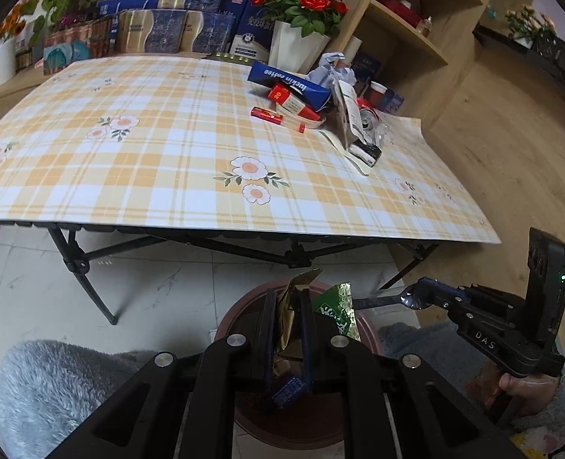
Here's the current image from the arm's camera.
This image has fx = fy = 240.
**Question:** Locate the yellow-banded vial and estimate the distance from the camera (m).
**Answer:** not in this picture

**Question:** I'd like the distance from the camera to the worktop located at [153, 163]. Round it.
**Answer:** 0.20 m

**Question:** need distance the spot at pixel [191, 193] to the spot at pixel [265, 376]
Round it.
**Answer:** 0.17 m

